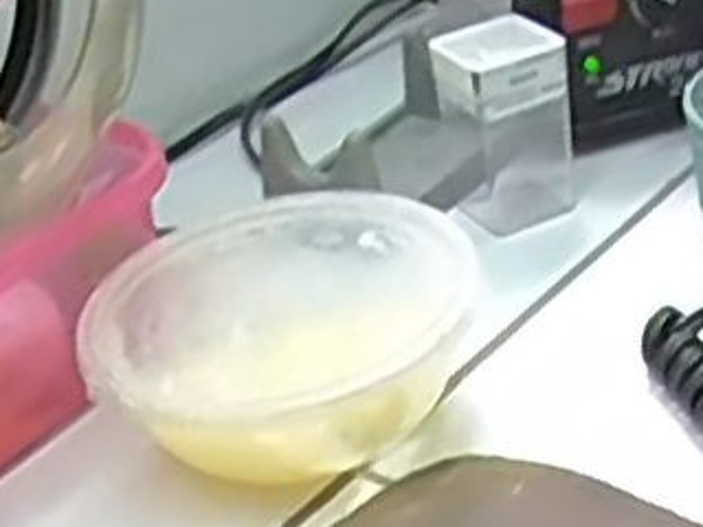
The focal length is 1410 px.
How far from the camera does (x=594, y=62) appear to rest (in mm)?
490

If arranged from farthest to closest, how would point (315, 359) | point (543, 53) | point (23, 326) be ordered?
1. point (543, 53)
2. point (23, 326)
3. point (315, 359)

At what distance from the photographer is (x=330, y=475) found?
363 mm

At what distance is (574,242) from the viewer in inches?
18.20

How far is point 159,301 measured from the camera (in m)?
0.386

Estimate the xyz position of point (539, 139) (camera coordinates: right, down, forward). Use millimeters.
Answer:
(67, -44, 497)

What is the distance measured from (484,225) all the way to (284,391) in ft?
0.529

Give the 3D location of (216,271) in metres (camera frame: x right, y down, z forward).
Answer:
(-0.037, 0.002, 0.396)

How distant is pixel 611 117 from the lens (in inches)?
19.77

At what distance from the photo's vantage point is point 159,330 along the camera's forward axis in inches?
14.79

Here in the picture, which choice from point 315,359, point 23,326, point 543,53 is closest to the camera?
point 315,359

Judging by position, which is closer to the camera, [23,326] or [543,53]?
[23,326]

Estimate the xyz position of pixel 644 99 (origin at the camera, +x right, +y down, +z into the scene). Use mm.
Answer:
(106, -59, 503)

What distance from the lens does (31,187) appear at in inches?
15.61

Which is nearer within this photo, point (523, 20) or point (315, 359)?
point (315, 359)

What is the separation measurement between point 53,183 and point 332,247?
78 millimetres

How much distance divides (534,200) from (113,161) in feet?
0.510

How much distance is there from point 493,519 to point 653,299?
0.697 feet

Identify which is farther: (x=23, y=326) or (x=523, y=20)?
(x=523, y=20)

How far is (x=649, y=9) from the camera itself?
48.0 cm

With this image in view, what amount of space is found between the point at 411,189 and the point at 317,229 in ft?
0.325

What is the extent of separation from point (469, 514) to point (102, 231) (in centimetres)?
13.6

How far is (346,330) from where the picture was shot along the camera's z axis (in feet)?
1.190
